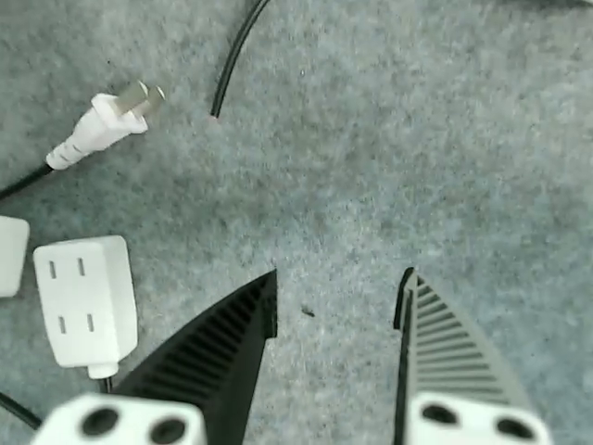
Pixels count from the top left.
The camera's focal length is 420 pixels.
> What's the straight distance from point (170, 216) over to the white outlet at (87, 301)?
0.044 meters.
> How far is the white outlet at (87, 301) from where the picture was taken?
0.160 meters.
> For this image, determine the depth of point (170, 216).
0.164 meters.
> How far into the scene is point (225, 195), counting from the camera?
0.161 meters.
> Work out how far point (359, 180) is from the camera's viewpoint.
0.155 meters.
> Looking at this photo, what's the depth of point (93, 67)?
0.162 meters.
